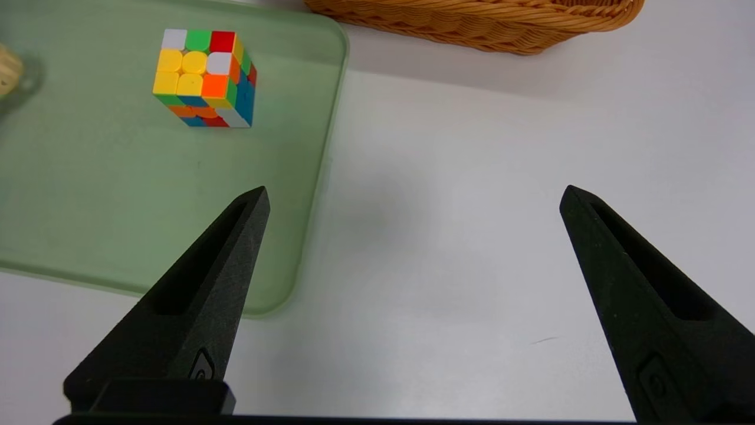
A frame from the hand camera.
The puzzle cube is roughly 7.7 centimeters across.
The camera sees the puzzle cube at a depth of 28.2 centimeters.
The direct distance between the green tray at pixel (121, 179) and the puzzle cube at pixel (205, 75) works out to 12.4 centimeters.
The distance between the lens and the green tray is 32.4 centimeters.
